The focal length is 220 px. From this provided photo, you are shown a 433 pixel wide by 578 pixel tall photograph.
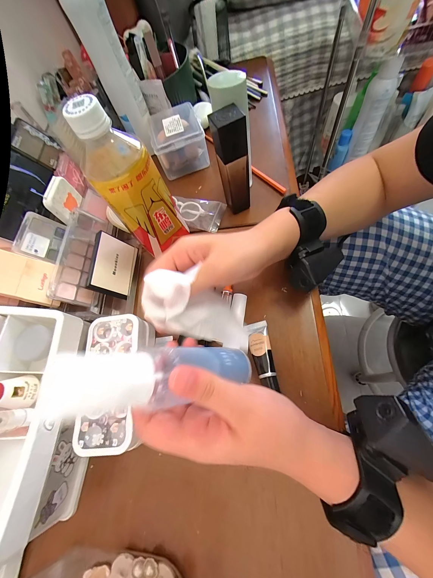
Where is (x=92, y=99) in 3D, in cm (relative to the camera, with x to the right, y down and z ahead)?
(-9.8, -14.9, 17.6)

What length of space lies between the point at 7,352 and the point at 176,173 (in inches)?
13.81

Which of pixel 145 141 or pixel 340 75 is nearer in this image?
pixel 145 141

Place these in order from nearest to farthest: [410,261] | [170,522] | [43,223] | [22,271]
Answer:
[170,522] → [22,271] → [43,223] → [410,261]

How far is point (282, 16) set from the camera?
1.742 ft

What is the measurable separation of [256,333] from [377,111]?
577 mm

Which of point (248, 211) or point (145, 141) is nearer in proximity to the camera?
point (248, 211)

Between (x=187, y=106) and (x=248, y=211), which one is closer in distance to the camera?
(x=248, y=211)

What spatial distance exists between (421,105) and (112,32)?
2.023 feet

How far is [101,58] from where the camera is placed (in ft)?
1.026

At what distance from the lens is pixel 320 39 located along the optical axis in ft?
1.739

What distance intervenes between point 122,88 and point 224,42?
37.4 cm

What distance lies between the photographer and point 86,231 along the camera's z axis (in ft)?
1.009

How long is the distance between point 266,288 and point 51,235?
0.950 ft

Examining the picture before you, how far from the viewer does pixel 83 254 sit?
29.7 cm

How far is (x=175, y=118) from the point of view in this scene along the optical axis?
36.7 centimetres

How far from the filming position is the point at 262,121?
1.351 feet

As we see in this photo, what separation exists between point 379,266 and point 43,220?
1.572 feet

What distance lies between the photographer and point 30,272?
26.2 centimetres

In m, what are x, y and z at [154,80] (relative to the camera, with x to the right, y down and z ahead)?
(-0.099, -0.332, 0.355)

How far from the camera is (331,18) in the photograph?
52.5 cm

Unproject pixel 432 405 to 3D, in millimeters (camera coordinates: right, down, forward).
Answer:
(287, 155, 295)

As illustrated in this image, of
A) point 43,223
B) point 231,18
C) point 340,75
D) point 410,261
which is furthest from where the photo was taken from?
point 340,75
